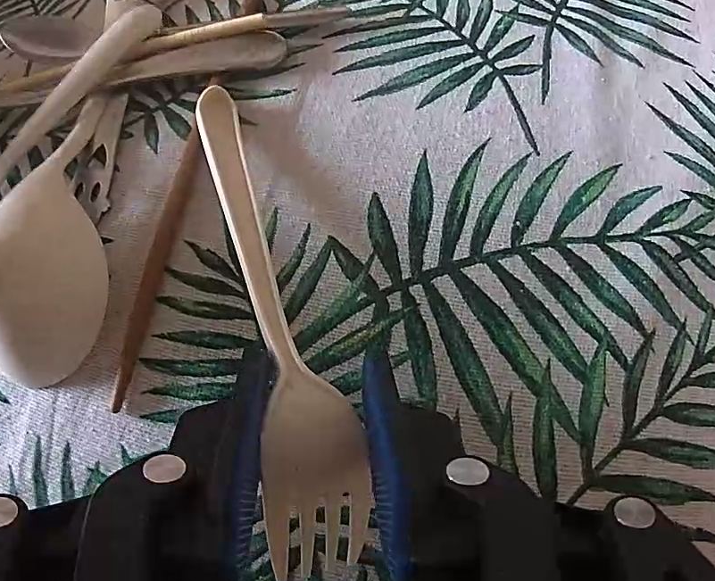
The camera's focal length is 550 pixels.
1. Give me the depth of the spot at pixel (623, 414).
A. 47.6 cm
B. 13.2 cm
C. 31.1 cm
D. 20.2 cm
B
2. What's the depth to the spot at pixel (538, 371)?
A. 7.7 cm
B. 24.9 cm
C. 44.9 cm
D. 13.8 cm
D
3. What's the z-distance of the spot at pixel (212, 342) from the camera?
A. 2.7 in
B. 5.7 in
B
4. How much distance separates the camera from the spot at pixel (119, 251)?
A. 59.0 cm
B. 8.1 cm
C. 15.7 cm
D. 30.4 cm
C
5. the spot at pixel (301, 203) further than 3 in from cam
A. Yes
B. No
A
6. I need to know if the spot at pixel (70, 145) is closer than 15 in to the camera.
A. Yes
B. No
A
